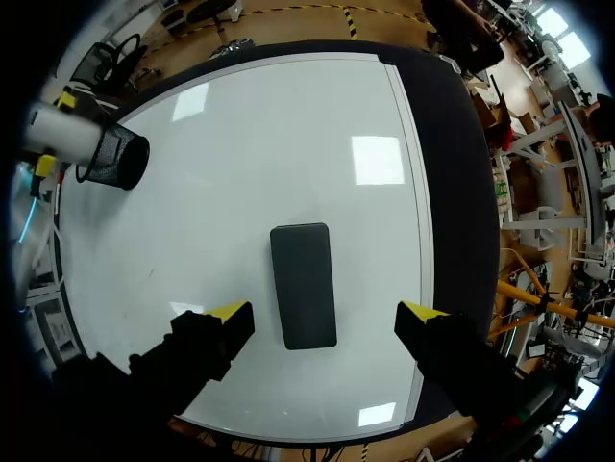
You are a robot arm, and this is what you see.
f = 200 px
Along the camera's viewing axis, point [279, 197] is 7.7 in out.
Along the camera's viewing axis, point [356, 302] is 7.8 in out.
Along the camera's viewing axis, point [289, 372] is 7.8 in out.
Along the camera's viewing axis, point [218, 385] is 7.7 in out.
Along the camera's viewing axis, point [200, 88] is 7.6 in out.
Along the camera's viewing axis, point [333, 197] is 7.7 in out.
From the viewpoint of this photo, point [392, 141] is 7.8 in away.
